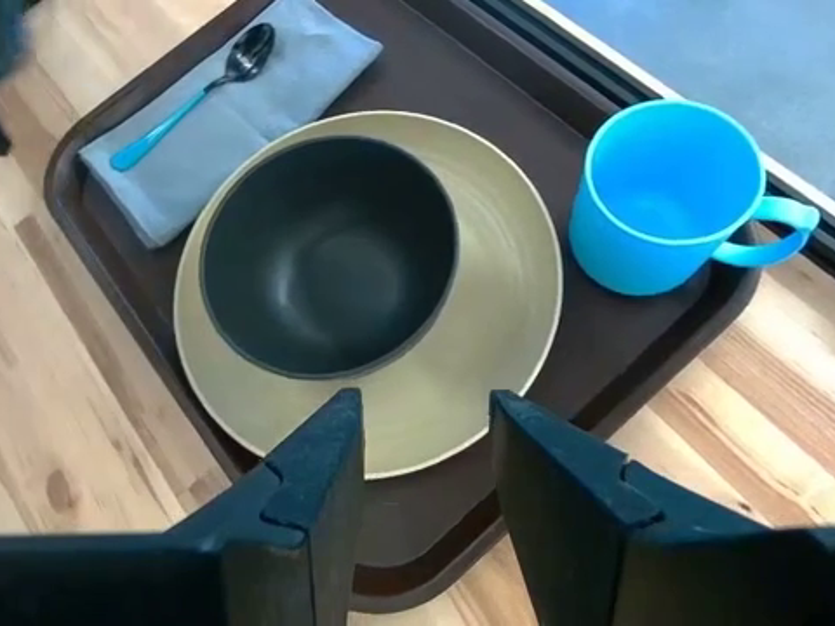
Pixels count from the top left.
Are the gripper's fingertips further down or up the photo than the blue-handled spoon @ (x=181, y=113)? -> In the photo, the gripper's fingertips appear further down.
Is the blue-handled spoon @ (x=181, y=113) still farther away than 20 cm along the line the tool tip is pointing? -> Yep
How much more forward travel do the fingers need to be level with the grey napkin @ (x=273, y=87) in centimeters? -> 39.7 cm or so.
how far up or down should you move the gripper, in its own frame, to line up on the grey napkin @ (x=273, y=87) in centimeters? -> 6.9 cm up in the tool frame.
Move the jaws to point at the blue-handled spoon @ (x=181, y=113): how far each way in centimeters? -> The offset is 17.6 cm left and 4.9 cm up.
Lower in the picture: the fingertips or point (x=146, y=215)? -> The fingertips are lower in the picture.
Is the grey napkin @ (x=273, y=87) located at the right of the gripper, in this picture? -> Nope
